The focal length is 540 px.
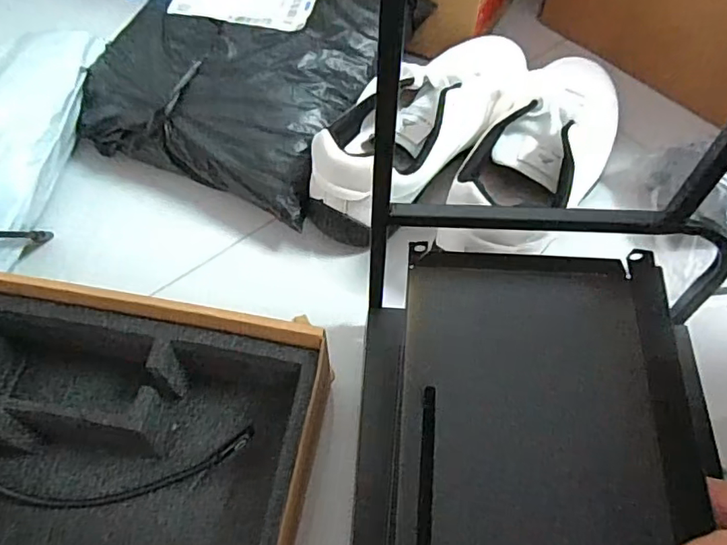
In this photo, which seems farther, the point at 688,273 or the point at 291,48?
the point at 291,48

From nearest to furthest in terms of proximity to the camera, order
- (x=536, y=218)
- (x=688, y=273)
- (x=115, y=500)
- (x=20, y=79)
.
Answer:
(x=536, y=218), (x=115, y=500), (x=688, y=273), (x=20, y=79)

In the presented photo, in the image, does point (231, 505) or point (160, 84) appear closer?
point (231, 505)

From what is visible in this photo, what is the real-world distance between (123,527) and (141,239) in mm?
246

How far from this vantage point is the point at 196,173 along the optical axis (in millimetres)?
462

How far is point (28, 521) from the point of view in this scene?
1.091 feet

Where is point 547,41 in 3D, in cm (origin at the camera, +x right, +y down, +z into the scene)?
(20.1, -25.1, 61.9)

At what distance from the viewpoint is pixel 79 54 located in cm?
49.6

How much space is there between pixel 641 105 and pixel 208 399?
509mm

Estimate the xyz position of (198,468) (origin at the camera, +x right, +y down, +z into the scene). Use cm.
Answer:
(-11.1, 13.1, 34.8)

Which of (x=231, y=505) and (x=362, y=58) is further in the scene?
(x=362, y=58)

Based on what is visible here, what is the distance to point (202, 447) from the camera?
358 millimetres

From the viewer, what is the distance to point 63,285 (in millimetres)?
344

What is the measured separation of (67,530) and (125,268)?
0.22 m

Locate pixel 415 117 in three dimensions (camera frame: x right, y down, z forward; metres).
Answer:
(0.043, -0.129, 0.468)

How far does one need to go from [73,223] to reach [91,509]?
251 millimetres

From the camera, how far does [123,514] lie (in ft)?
1.10

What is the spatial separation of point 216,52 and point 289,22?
0.07m

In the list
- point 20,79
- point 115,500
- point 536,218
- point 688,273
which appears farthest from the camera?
point 20,79

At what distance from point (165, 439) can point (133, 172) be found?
261mm

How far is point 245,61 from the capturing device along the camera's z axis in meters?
0.47

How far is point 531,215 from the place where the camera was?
30.3 cm

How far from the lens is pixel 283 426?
0.37 metres
